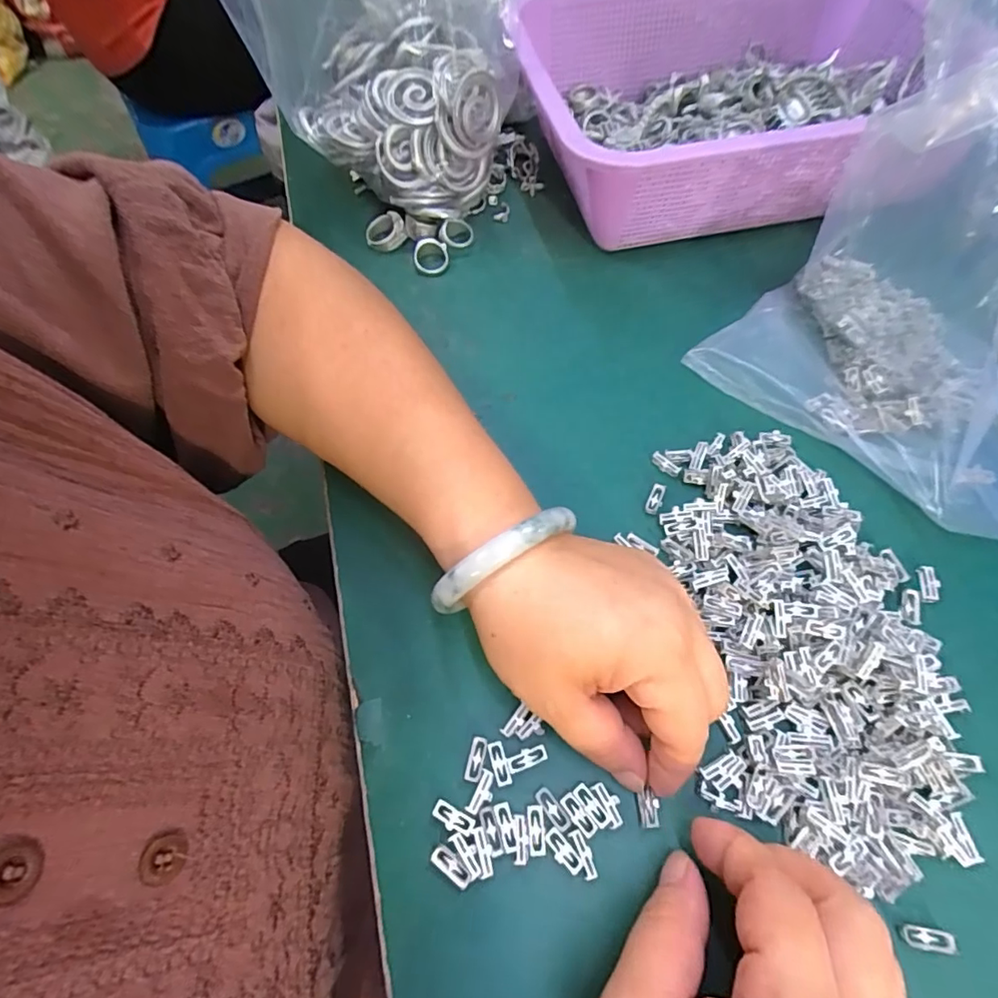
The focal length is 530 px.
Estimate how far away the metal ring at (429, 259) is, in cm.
36.0
